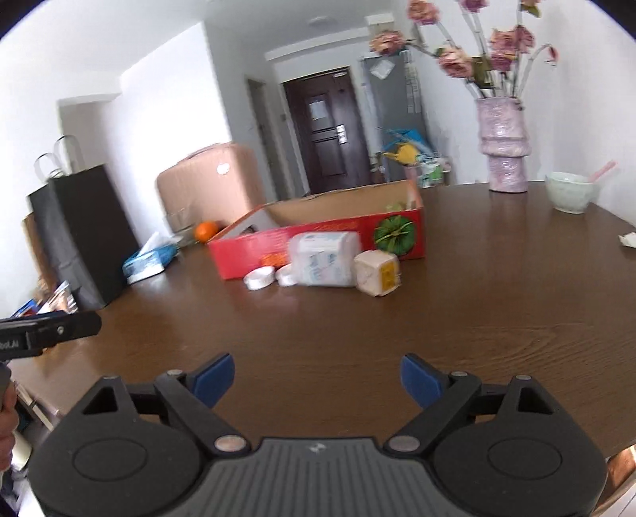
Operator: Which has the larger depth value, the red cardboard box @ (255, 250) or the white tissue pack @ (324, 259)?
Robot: It would be the red cardboard box.
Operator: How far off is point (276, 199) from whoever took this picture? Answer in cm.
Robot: 377 cm from the camera.
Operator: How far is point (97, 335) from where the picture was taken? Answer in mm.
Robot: Roughly 411 mm.
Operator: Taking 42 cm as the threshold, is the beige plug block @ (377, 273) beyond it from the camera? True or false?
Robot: False.
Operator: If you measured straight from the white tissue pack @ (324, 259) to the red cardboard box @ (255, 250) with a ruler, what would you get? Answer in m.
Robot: It comes to 0.13 m.
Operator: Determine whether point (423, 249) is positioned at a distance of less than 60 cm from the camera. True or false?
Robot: True.
